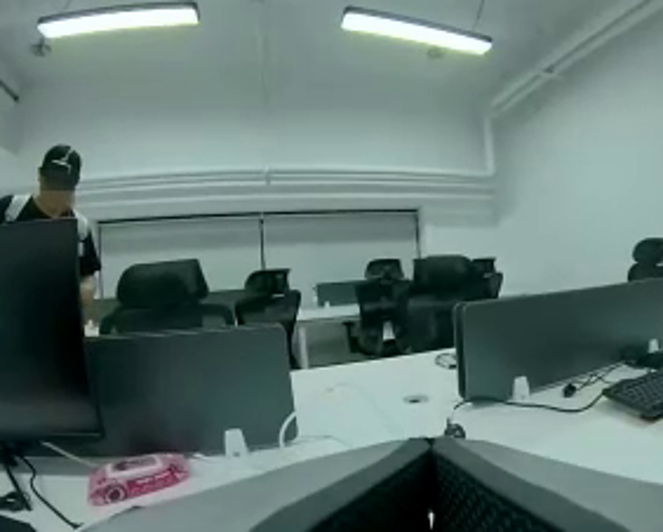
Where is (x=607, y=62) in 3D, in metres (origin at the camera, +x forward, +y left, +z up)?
(2.077, -2.135, 1.716)

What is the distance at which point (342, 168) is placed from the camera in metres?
3.211

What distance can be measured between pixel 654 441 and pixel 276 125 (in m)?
3.574

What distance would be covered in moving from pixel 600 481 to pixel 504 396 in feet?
2.664

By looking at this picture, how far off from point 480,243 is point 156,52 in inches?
156.43

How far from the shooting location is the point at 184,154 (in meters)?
3.291

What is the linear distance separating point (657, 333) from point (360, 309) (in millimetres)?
2377

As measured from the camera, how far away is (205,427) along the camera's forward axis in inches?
26.71

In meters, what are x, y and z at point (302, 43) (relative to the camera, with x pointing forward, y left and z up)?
(3.154, 0.364, 2.100)

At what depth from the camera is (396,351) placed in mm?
2907

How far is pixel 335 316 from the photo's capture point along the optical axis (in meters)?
3.085

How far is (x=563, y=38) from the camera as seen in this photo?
2349mm

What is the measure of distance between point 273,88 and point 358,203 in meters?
1.435

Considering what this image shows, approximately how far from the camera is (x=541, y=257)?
3056 millimetres

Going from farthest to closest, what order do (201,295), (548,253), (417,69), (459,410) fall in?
(417,69) > (548,253) > (201,295) > (459,410)

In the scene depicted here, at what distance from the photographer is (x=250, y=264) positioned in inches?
150.27

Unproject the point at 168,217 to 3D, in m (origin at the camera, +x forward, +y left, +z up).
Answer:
(3.711, 1.701, 0.489)

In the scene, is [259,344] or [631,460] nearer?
[631,460]

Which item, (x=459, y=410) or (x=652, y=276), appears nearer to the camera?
(x=459, y=410)

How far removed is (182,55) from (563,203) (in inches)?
153.23

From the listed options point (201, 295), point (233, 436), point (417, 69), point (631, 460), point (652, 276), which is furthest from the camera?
point (417, 69)

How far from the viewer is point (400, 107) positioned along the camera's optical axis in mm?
3515

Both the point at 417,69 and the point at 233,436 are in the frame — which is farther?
the point at 417,69
